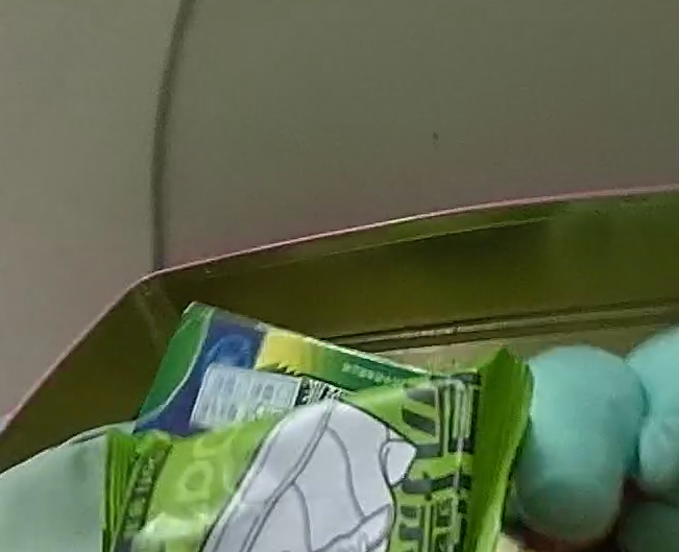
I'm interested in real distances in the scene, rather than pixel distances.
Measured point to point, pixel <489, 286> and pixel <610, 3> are 15.8 centimeters apart.
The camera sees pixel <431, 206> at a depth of 41.4 centimeters.
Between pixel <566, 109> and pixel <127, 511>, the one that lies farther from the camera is pixel <566, 109>.
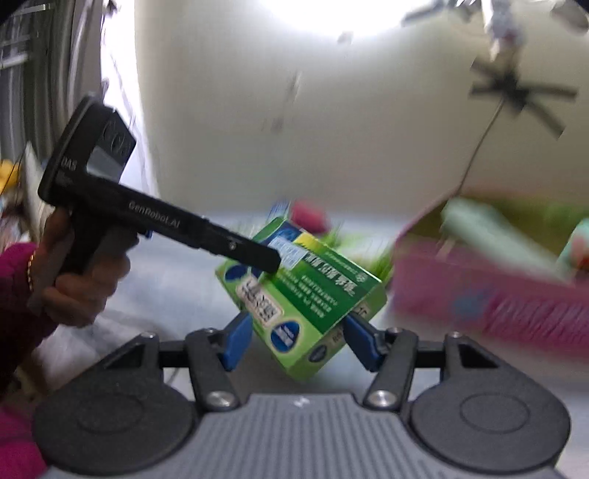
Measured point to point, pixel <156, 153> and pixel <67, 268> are 81.8 centimeters apart.
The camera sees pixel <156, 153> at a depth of 80.3 centimeters.
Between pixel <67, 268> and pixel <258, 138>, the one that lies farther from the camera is pixel <258, 138>.
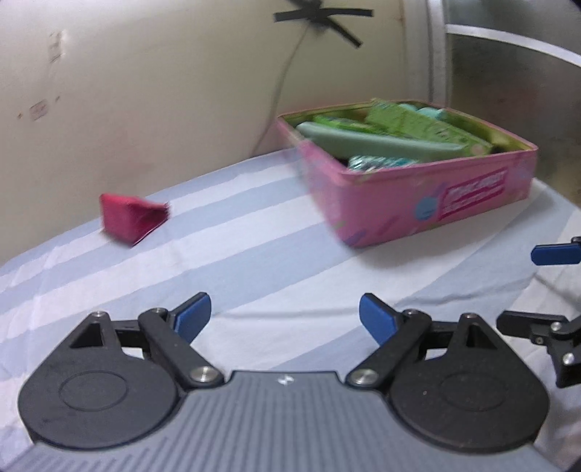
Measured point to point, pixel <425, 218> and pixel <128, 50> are 45.4 centimeters apart.
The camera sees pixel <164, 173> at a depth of 42.0 centimeters.
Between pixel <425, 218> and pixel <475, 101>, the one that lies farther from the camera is pixel <475, 101>.
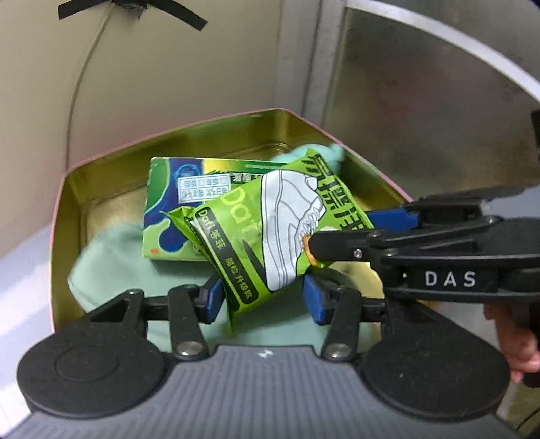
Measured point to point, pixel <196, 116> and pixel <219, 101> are 4.6 centimeters apart.
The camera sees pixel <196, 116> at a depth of 35.9 centimeters.
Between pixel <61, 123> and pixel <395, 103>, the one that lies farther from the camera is pixel <395, 103>.
